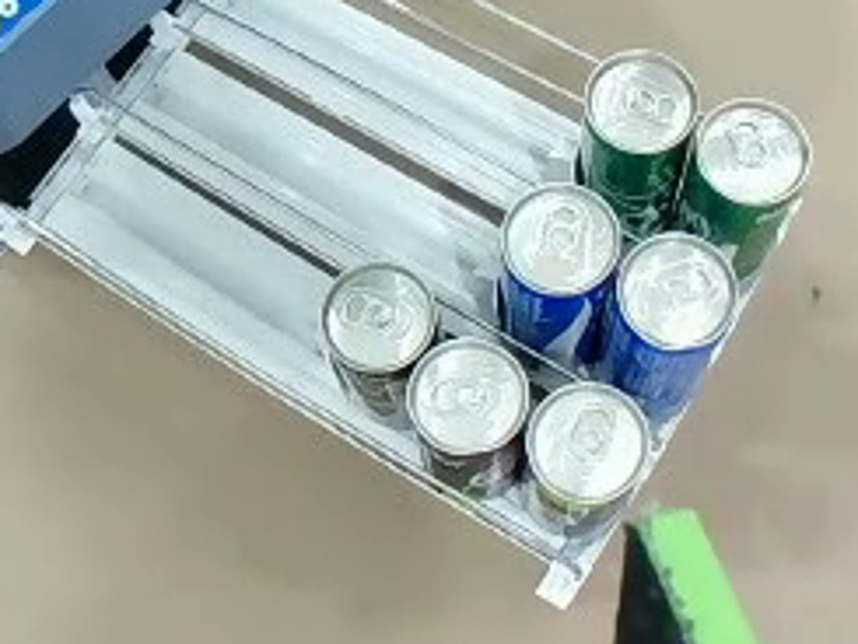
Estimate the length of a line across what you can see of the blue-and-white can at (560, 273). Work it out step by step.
Real size ~ 4.6 cm
Edges: (502, 258), (607, 285)
Apparent size = sqrt((607 - 502)**2 + (285 - 258)**2) = 108 px
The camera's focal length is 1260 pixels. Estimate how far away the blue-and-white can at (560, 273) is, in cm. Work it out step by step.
Depth = focal length * real size / apparent size = 1260 * 4.6 / 108 = 53.7 cm
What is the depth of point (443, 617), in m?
0.601
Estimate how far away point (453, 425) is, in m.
0.520
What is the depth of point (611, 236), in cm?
52.4
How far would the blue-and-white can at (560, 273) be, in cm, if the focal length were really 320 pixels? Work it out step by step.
Depth = focal length * real size / apparent size = 320 * 4.6 / 108 = 13.6 cm
